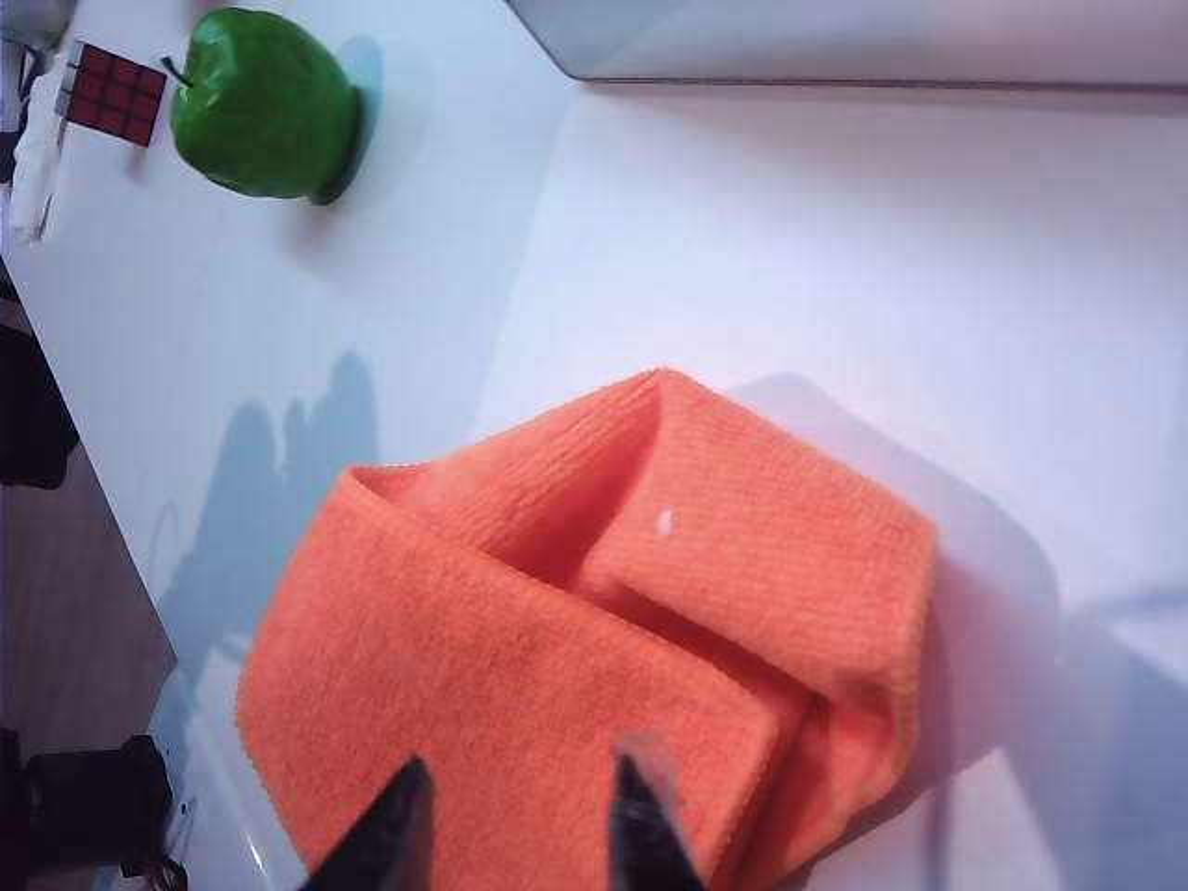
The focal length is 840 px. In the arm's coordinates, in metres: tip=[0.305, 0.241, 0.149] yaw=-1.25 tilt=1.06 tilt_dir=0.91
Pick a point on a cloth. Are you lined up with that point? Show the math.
Cloth: at (641, 561)
Where the gripper would land, going straight down: (883, 741)
Error right in the picture ~ -0.039 m
Error up in the picture ~ 0.032 m
Picture right, in the arm's axes = (cos(yaw), sin(yaw)) = (cos(-1.25), sin(-1.25)) = (0.315, -0.949)
Picture up, in the arm's axes = (-sin(yaw), cos(yaw)) = (0.949, 0.315)
Move = error right * picture right + error up * picture up = -0.039 * (0.315, -0.949) + 0.032 * (0.949, 0.315) = (0.018, 0.047) m
Goal = tip + move = (0.305, 0.241) + (0.018, 0.047) = (0.323, 0.288) m
Distance to move = sqrt(0.018**2 + 0.047**2) = 0.050 m
Lined up (within 0.02 m)? 0.050 >= 0.02, so no
